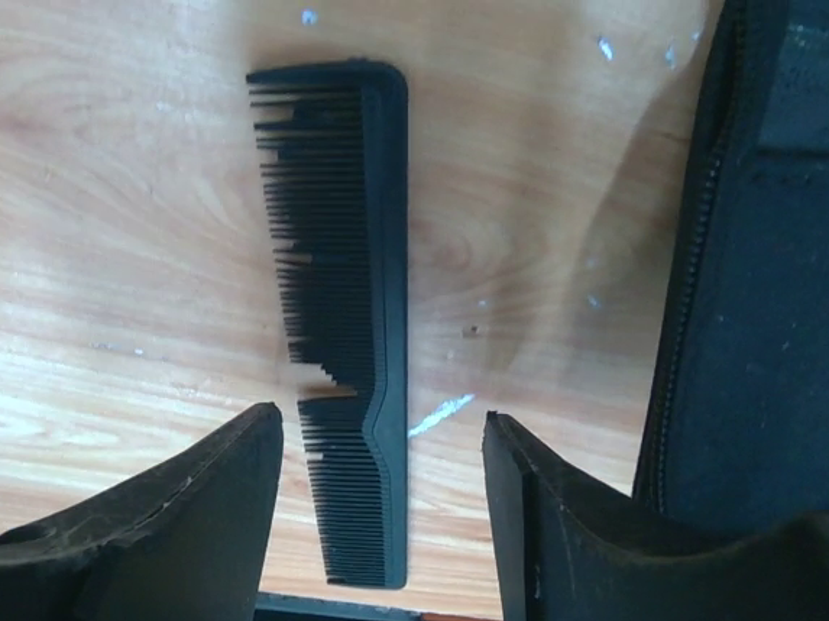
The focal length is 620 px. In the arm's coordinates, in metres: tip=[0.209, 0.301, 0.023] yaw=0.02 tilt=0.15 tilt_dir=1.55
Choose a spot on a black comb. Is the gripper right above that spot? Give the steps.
Black comb: at (332, 104)
Going straight down, the gripper lands at: (381, 391)
Offset right in the image ≈ -0.006 m
Offset up in the image ≈ 0.072 m
Image right, in the arm's axes = (cos(yaw), sin(yaw)) = (cos(0.02), sin(0.02)) = (1.000, 0.020)
Image up, in the arm's axes = (-sin(yaw), cos(yaw)) = (-0.020, 1.000)
Move = offset right × image right + offset up × image up = -0.006 × (1.000, 0.020) + 0.072 × (-0.020, 1.000) = (-0.007, 0.072) m
New position = tip + move = (0.209, 0.301) + (-0.007, 0.072) = (0.202, 0.373) m
Distance to move = √((-0.007)² + 0.072²) = 0.072 m
Lined up (within 0.02 m)? 0.072 ≥ 0.02, so no
